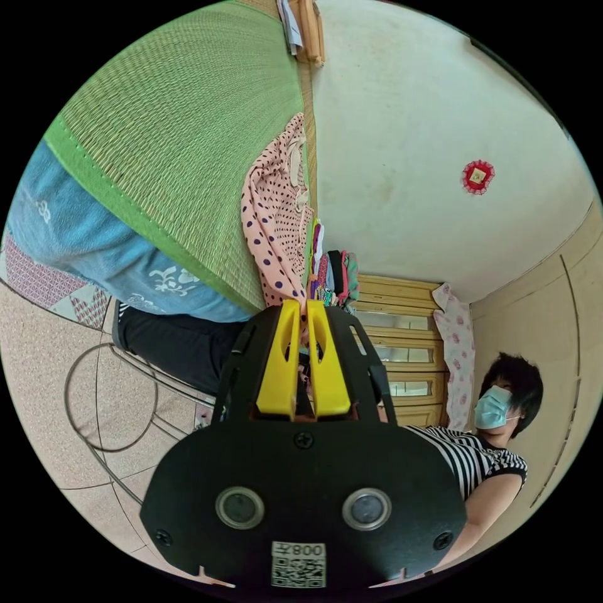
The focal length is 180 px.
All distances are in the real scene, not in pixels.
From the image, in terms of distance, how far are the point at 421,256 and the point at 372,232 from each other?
62.4 cm

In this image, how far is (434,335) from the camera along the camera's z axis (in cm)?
170.8

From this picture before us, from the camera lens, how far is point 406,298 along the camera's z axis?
6.118ft

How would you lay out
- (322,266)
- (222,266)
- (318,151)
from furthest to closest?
(322,266) > (318,151) > (222,266)

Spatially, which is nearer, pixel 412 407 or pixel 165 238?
pixel 165 238

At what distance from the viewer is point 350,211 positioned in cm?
112.6

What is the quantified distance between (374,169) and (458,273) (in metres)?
1.69

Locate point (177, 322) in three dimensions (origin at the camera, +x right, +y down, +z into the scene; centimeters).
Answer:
(-24.8, 3.0, 29.6)

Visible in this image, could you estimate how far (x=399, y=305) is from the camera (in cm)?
184.0

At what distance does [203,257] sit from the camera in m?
0.15

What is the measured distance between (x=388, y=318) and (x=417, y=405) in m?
1.05

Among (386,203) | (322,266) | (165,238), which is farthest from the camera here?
(322,266)

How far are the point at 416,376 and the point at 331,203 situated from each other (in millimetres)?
1887

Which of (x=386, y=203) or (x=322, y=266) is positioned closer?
(x=386, y=203)

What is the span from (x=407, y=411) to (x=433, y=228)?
5.923 ft

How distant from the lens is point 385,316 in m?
1.85

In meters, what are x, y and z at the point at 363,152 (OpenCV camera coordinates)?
(0.309, -0.791, 0.676)

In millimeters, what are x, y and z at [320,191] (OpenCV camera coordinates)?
(105, -727, 978)

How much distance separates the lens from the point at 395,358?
5.648 ft

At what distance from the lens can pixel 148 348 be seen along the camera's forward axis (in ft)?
0.96

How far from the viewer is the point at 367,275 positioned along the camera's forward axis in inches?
77.51

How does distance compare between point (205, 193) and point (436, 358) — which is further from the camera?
point (436, 358)

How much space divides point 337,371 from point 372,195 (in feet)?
4.00
